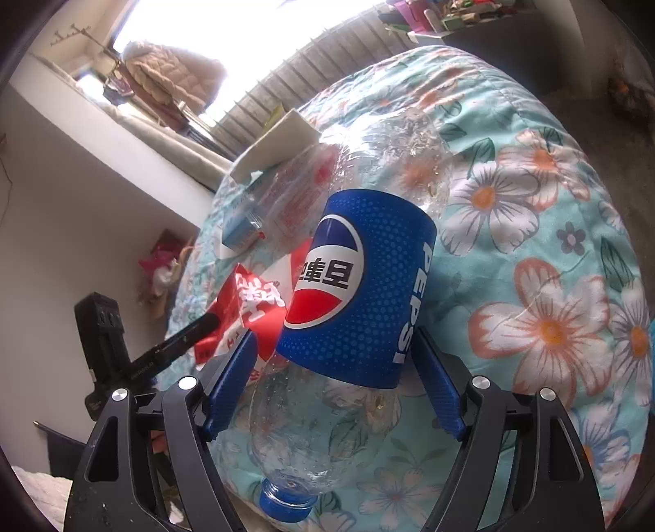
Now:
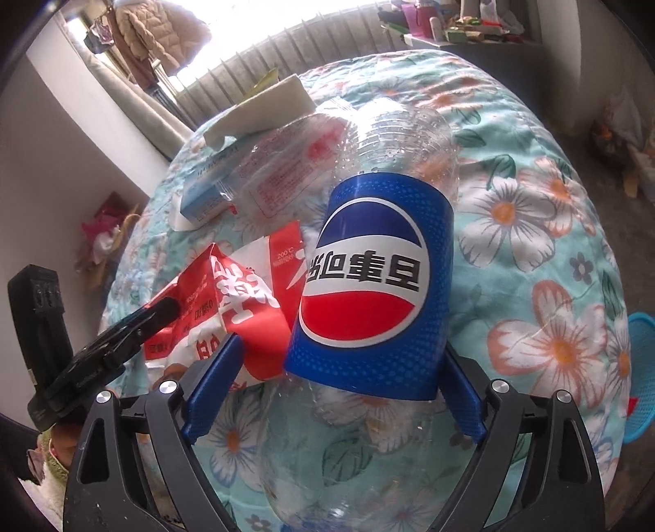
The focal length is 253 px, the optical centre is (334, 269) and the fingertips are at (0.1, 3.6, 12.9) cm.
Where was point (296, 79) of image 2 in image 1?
[295, 113]
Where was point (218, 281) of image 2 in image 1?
[240, 291]
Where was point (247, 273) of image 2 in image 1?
[265, 284]
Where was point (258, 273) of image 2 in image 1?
[280, 284]
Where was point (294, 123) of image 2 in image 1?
[302, 154]
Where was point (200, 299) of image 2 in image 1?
[231, 309]
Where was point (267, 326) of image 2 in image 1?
[275, 322]
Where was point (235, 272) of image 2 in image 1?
[256, 284]
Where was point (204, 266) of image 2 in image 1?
[232, 282]
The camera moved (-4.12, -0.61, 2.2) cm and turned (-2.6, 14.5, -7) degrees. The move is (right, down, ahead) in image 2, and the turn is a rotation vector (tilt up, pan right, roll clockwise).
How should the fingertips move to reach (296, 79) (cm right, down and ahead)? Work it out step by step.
Same point in image 1: (295, 113)
Lens distortion: too large to triangulate
Depth ≈ 18.9 cm
Right of the camera ≈ -3.7 cm
Down from the camera ≈ -18.1 cm
From the fingertips = (right, down, depth) - fingertips = (-3.7, -18.1, 18.9) - (0.1, 3.6, 12.9) = (-3.8, -21.7, 6.0) cm
Would closing now pinch that exact spot? no
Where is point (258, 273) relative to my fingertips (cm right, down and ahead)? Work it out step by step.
Same point in image 1: (280, 284)
Lens distortion: small
With the camera's turn undone = (280, 284) rotated by (2.6, -14.5, 7) degrees = (207, 262)
Shift in x = 207 - 258 = -51 px
Pixels from centre = 207 - 334 = -127 px
Depth = (focal length * move right - pixels from centre * move ahead) / shift = (253 * (-4.12) - (-127) * 2.2) / (-51) = (-1042.36 - (-279.4)) / (-51) = -762.96 / (-51) = 15.0 cm
Right of the camera = (x - centre x) * depth / focal length = (258 - 334) * 15.0 / 253 = -4.5 cm
Down from the camera = (y - centre y) * depth / focal length = (273 - 269) * 15.0 / 253 = 0.2 cm
From the fingertips = (right, down, depth) - fingertips = (-4.5, 0.2, 15.0) - (0.1, 3.6, 12.9) = (-4.6, -3.4, 2.1) cm
Would closing now pinch that exact spot? no
